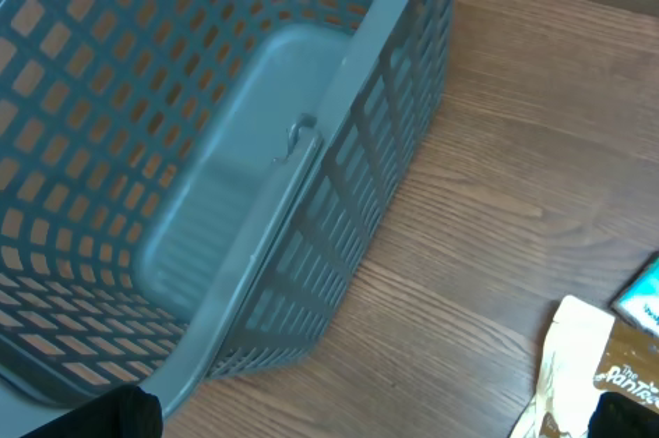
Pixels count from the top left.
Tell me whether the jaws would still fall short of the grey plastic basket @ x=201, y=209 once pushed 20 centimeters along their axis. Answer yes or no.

yes

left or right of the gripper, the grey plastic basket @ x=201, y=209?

left

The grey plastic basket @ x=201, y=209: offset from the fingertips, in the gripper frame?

18.5 centimeters left, 10.5 centimeters down and 39.5 centimeters forward

